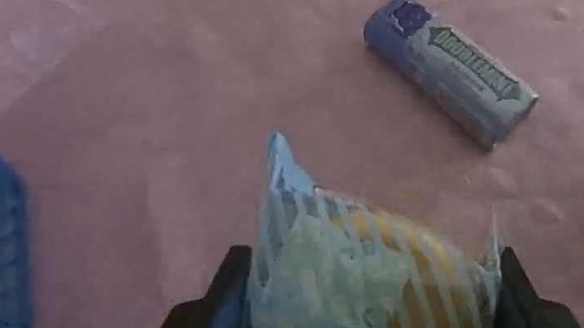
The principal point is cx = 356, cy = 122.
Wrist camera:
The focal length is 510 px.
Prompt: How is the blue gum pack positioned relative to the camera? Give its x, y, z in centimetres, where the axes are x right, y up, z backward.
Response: [3.2, 1.6, -20.2]

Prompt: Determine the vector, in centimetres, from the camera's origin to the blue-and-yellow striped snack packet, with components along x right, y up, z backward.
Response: [0.0, -4.0, -10.0]

